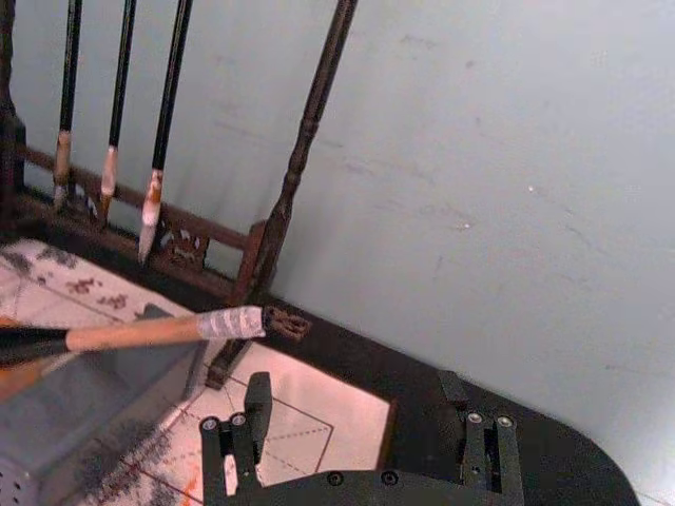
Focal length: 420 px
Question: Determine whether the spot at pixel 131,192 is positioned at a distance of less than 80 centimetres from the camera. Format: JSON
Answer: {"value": true}

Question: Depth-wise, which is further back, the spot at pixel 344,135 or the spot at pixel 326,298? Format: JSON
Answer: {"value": "spot at pixel 326,298"}

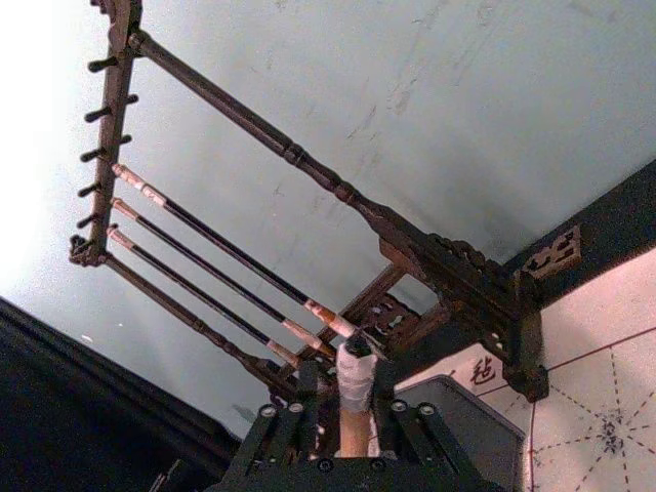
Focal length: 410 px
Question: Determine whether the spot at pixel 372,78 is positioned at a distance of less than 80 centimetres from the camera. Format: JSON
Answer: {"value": true}

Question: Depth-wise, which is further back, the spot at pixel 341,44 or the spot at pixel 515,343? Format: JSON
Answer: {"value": "spot at pixel 341,44"}

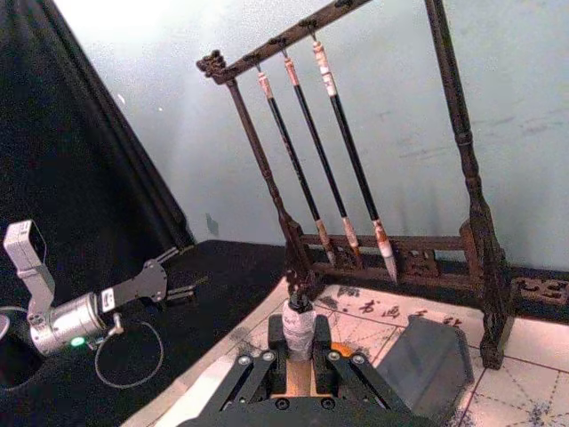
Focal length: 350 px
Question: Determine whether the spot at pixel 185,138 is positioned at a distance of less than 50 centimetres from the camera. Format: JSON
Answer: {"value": false}

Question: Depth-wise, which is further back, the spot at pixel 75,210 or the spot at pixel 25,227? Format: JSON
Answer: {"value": "spot at pixel 75,210"}

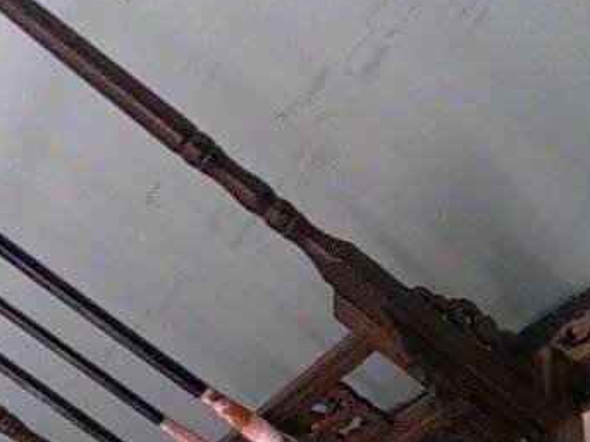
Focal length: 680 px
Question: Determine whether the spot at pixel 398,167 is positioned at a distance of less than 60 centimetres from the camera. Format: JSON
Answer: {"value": true}

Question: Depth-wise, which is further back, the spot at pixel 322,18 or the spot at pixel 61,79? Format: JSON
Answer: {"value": "spot at pixel 61,79"}

